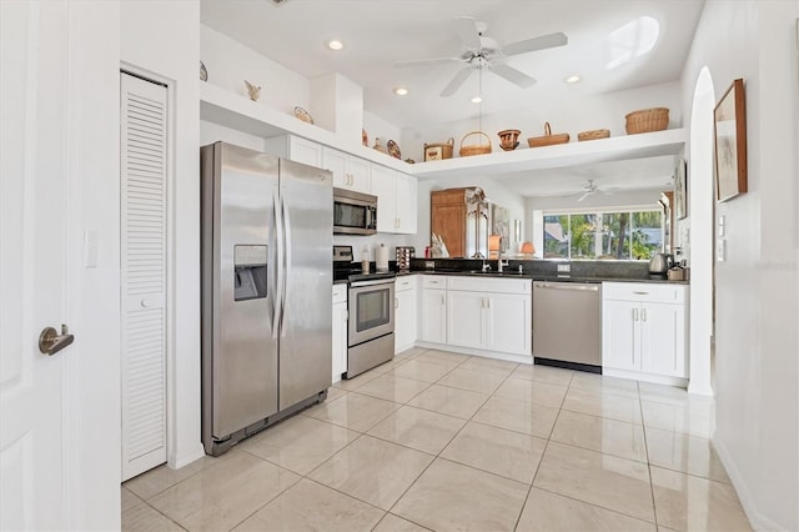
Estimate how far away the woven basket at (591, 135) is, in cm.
385.0
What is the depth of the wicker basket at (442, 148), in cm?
483.2
